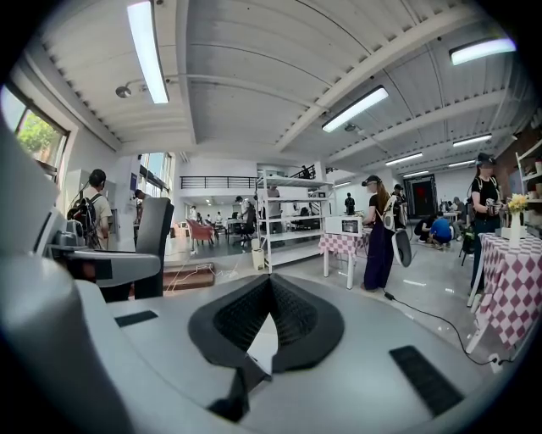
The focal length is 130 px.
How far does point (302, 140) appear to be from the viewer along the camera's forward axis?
2.80 meters

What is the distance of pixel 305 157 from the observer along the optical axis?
3.41 metres

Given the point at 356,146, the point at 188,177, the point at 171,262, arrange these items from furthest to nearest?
the point at 188,177 → the point at 356,146 → the point at 171,262

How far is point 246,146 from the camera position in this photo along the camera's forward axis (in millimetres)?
2726

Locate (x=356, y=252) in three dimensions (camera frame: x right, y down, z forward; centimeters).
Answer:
(104.4, 47.2, 138.5)

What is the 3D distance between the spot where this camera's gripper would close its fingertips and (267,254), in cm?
277.7

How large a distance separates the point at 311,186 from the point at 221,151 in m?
2.41

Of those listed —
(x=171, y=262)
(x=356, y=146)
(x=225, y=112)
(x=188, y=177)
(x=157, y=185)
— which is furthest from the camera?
(x=188, y=177)

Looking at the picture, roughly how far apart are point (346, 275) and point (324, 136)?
2983mm

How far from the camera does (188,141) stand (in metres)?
2.12

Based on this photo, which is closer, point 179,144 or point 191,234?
point 179,144

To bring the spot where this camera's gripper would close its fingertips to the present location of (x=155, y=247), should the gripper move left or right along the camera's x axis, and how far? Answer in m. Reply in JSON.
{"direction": "left", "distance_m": 0.137}

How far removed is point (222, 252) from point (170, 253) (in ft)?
4.53

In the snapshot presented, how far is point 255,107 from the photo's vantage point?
5.644 ft

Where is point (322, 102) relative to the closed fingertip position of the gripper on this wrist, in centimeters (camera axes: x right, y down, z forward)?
(76.1, -173.4, 137.2)

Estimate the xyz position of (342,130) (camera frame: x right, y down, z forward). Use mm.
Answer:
(1573, -1873, 2334)

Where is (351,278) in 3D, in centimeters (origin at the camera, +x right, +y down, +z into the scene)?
(106.5, 86.7, 145.5)

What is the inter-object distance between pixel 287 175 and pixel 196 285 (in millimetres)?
6479

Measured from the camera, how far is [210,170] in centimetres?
593.0

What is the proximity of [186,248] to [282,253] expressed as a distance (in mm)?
2647

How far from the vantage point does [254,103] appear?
164.4 cm

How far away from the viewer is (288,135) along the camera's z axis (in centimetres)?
243.9

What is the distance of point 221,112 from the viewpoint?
172.0 cm

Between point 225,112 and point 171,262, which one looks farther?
point 171,262

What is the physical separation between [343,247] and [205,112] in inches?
117.18

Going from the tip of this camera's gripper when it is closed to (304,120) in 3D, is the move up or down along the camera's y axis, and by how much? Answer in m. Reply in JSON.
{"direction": "up", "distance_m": 1.699}

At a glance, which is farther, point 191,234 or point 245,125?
point 191,234
